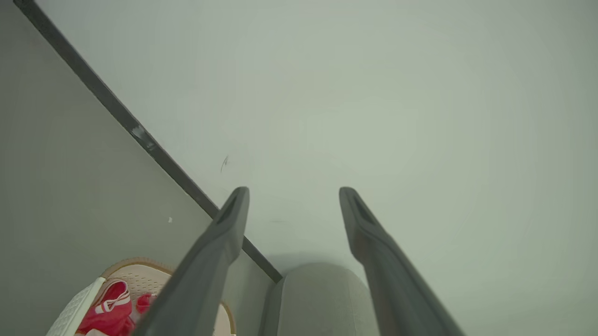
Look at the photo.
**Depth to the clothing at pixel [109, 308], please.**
34 cm

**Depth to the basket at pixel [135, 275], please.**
36 cm

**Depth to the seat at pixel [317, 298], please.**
64 cm

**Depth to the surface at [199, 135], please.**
60 cm

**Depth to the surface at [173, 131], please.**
60 cm

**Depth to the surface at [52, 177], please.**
39 cm

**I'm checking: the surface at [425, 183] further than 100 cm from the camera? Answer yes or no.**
no

